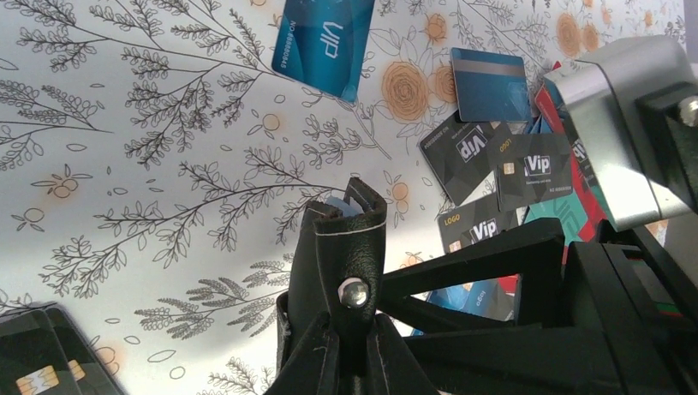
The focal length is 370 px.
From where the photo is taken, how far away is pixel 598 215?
35.5 cm

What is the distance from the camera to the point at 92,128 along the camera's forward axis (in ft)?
0.504

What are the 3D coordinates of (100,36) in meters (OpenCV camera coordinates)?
(-0.106, -0.068, 0.155)

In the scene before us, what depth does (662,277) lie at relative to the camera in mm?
107

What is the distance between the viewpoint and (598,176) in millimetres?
87

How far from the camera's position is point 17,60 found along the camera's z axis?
141 mm

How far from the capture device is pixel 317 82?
208mm

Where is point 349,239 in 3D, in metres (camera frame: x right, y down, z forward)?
(0.000, 0.009, 0.078)

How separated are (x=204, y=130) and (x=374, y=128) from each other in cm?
10.1

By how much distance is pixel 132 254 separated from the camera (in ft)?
0.529

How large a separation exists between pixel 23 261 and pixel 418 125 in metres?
0.216

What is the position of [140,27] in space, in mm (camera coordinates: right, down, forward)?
(-93, -76, 163)

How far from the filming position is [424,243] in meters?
0.251

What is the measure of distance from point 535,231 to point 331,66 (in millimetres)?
140

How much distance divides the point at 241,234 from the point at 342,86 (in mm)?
102

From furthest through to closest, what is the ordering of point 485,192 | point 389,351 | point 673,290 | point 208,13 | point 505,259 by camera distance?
1. point 485,192
2. point 208,13
3. point 505,259
4. point 673,290
5. point 389,351

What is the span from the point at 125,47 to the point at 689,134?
19.3cm

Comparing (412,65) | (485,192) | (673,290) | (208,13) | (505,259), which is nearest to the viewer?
(673,290)

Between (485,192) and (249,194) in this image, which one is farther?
(485,192)

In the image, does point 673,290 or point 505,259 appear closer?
point 673,290

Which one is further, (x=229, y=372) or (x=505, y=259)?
(x=229, y=372)

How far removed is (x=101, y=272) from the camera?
0.155 meters

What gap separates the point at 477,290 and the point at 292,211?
6.14 inches
